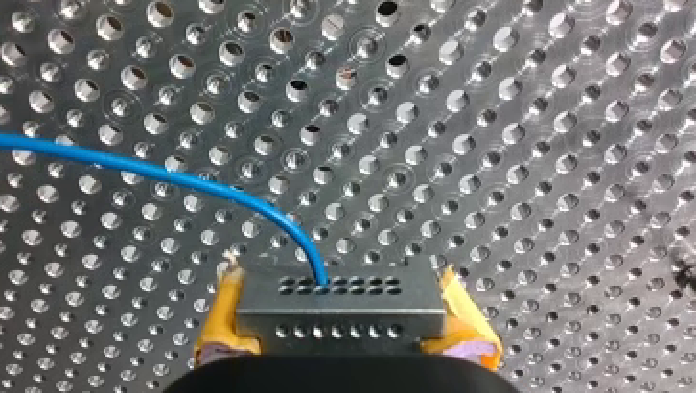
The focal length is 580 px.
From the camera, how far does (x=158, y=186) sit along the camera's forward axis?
0.826 feet

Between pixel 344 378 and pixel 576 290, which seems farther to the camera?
pixel 576 290

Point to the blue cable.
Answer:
(116, 163)

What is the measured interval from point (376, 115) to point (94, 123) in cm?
11.5

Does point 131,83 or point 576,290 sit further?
point 576,290

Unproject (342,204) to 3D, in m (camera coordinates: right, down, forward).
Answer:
(-0.003, 0.003, 0.258)

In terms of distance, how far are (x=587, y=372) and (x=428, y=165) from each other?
16.5 cm

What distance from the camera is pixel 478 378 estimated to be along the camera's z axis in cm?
9.0

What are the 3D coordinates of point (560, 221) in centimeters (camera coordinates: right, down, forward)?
(9.6, 1.1, 26.5)

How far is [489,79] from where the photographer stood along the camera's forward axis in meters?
0.227

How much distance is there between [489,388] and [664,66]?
185 millimetres

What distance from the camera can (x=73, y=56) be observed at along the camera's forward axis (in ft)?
0.718

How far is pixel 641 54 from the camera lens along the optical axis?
223 millimetres

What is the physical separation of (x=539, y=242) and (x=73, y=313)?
9.23 inches

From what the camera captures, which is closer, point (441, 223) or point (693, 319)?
point (441, 223)

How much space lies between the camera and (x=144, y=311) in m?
0.293

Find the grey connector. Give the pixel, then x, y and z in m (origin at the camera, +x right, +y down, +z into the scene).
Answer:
[340,301], at (-0.002, 0.023, 0.123)

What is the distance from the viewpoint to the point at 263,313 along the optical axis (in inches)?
4.70

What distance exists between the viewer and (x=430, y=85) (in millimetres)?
230
